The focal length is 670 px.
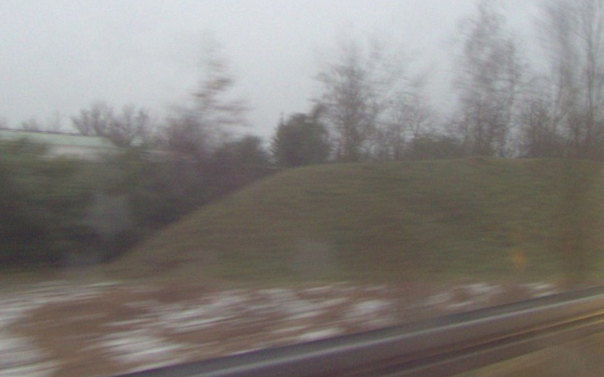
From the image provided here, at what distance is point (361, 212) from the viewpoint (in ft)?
78.5

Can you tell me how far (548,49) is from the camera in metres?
13.7

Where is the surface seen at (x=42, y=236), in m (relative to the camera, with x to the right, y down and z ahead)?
(-8.92, 1.61, 22.34)

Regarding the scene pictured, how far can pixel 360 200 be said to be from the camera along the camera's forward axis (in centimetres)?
2444

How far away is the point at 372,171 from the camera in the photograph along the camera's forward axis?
1025 inches

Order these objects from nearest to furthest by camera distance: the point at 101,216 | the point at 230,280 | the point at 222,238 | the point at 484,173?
the point at 230,280, the point at 222,238, the point at 101,216, the point at 484,173

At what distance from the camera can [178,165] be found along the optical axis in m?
30.4

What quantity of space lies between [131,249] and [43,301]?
879 cm

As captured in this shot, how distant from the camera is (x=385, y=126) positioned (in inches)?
1279

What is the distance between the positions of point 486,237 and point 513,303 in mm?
9588

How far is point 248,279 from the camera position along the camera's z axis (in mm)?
20211

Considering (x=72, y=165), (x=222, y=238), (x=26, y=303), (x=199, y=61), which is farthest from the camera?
(x=199, y=61)

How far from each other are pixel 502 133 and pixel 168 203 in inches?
714

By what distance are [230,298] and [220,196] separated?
41.1 feet

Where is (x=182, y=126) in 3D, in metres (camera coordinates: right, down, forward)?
(-5.66, -2.83, 31.22)

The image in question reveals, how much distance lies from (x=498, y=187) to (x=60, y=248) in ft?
52.0

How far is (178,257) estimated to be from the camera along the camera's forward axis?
2178cm

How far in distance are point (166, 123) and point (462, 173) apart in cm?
1375

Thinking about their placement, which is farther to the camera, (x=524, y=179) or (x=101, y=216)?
(x=524, y=179)

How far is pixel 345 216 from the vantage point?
2371cm

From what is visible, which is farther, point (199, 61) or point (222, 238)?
point (199, 61)

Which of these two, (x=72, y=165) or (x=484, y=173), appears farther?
(x=72, y=165)

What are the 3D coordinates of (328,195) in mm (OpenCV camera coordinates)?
(907, 247, 24610)
